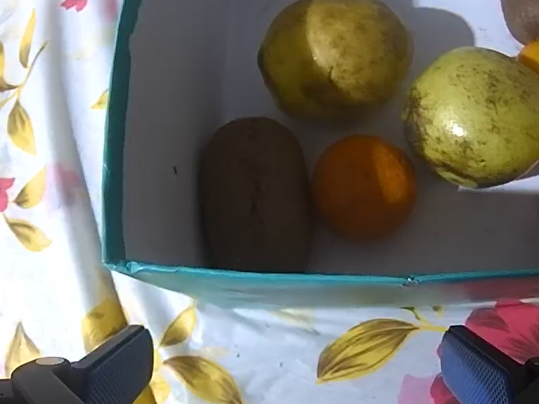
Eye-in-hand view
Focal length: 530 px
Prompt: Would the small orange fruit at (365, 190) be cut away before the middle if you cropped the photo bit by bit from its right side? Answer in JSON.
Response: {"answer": "yes"}

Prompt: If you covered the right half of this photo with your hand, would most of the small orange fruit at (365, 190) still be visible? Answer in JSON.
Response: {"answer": "no"}

